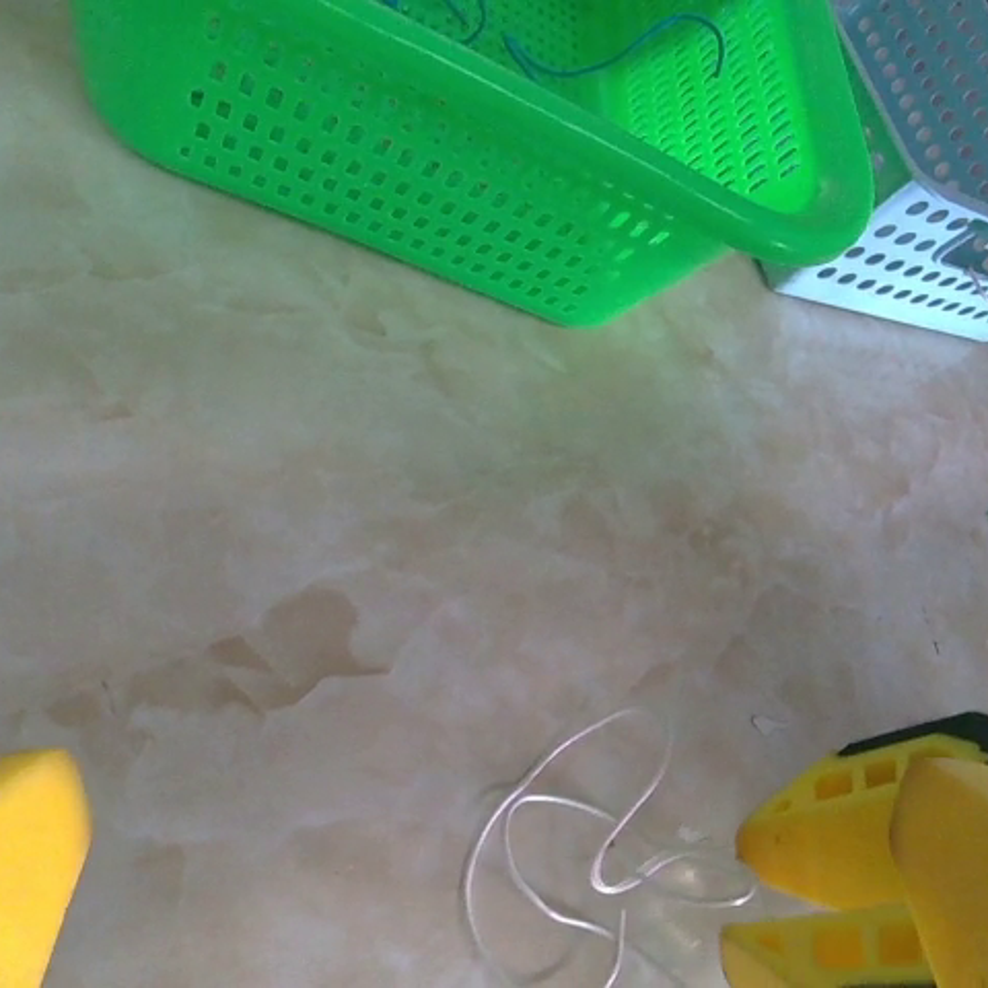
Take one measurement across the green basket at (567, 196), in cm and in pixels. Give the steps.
Physical span: about 22.2 cm
Opposite edges: (155, 162), (867, 162)
Span in the image = 867 - 155 = 712 px
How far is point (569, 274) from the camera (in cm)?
26.0
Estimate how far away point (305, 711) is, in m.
0.199
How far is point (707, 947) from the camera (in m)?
0.224
